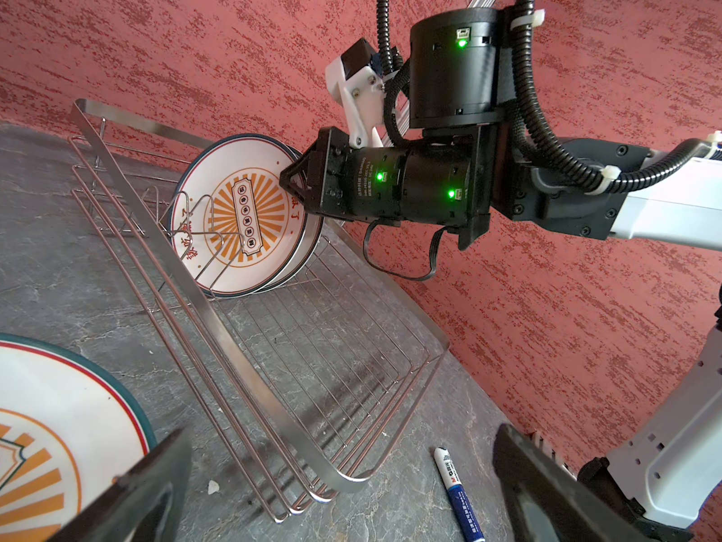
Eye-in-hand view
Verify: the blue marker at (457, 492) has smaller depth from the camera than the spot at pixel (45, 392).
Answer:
No.
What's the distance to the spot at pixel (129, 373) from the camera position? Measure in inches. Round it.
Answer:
About 9 inches.
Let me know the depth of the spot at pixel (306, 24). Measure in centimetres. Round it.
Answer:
About 53 centimetres.
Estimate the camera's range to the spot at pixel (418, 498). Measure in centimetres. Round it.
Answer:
About 35 centimetres.
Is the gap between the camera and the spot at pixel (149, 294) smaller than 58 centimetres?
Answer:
Yes.
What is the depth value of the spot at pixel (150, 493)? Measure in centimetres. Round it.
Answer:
About 7 centimetres.
